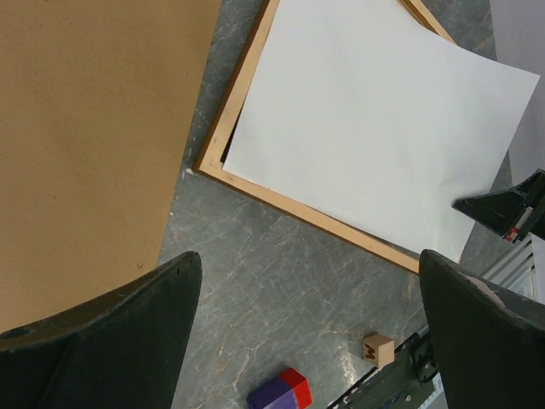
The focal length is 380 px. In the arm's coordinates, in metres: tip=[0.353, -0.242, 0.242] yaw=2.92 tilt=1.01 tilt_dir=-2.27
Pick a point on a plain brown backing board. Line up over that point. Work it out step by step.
Plain brown backing board: at (69, 76)
Where the gripper would land: (159, 226)
Offset right in the image: about -0.066 m
Offset up in the image: about 0.118 m
Image right, in the arm's axes = (cos(yaw), sin(yaw)) = (cos(2.92), sin(2.92)) = (-0.976, 0.220)
Image up, in the arm's axes = (-sin(yaw), cos(yaw)) = (-0.220, -0.976)
Move = offset right * image right + offset up * image up = -0.066 * (-0.976, 0.220) + 0.118 * (-0.220, -0.976) = (0.038, -0.130) m
Target = tip + move = (0.353, -0.242) + (0.038, -0.130) = (0.391, -0.372) m
Distance to move = sqrt(0.038^2 + (-0.130)^2) = 0.135 m
Lined up before the move (within 0.02 m)? 0.135 >= 0.02, so no
